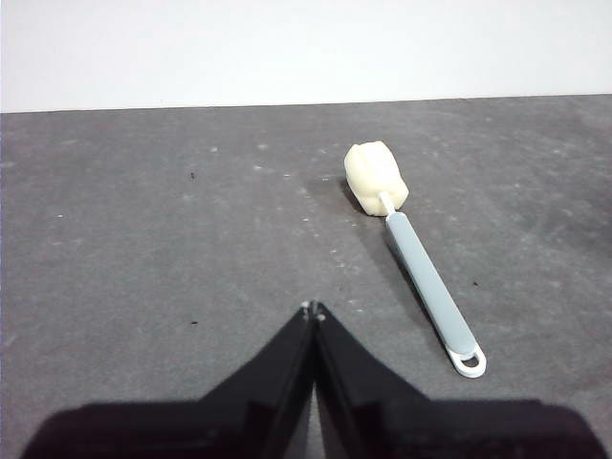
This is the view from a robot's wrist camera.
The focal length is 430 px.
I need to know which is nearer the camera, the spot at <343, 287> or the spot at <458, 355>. spot at <458, 355>
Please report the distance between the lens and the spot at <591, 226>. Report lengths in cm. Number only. 44.0
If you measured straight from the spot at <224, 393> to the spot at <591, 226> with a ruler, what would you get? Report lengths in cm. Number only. 46.7
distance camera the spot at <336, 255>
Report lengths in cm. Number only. 37.5
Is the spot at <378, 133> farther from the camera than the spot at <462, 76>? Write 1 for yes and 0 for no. 0
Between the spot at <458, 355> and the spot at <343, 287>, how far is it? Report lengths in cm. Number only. 9.9
